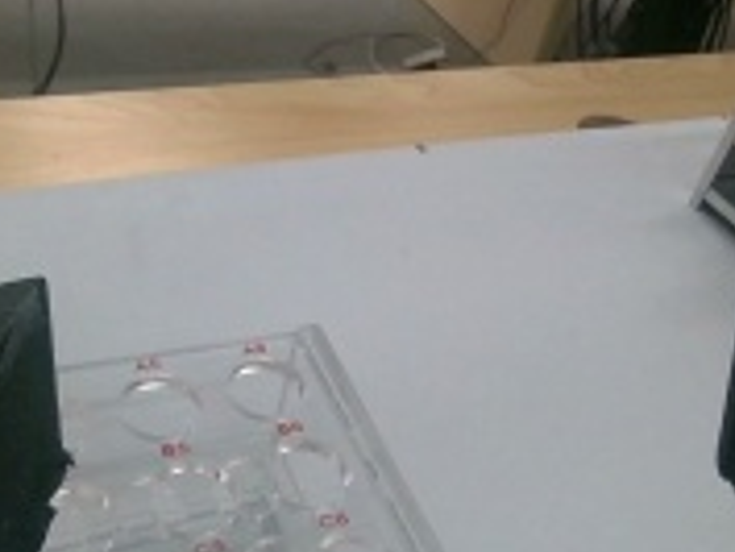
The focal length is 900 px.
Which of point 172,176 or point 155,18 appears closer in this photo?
point 172,176

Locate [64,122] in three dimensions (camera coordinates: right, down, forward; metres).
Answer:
(-0.145, -0.073, 0.424)

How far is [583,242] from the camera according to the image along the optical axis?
1.302 feet

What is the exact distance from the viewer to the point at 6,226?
326 millimetres

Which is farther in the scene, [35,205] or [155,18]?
[155,18]

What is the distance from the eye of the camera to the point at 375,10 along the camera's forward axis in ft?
7.492

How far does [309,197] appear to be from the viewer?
14.99 inches

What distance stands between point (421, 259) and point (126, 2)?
75.17 inches

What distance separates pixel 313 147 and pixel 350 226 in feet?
0.306

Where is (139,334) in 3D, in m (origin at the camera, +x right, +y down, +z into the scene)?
(-0.077, 0.020, 0.299)

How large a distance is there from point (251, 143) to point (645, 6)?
1.282m

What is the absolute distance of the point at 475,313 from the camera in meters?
0.345

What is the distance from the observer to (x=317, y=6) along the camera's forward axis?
89.16 inches

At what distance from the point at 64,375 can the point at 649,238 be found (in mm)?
293

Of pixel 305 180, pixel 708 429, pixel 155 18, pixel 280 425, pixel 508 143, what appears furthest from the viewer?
pixel 155 18

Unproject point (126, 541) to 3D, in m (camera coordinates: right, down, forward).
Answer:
(-0.044, 0.049, 0.161)

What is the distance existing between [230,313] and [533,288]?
124 mm

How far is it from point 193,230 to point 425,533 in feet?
0.666

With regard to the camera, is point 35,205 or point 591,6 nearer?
point 35,205

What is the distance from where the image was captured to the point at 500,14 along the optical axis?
200.0cm

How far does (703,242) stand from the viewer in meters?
0.415

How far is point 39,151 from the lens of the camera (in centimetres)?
40.2

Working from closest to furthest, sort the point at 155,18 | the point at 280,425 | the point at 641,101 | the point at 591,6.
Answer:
1. the point at 280,425
2. the point at 641,101
3. the point at 591,6
4. the point at 155,18
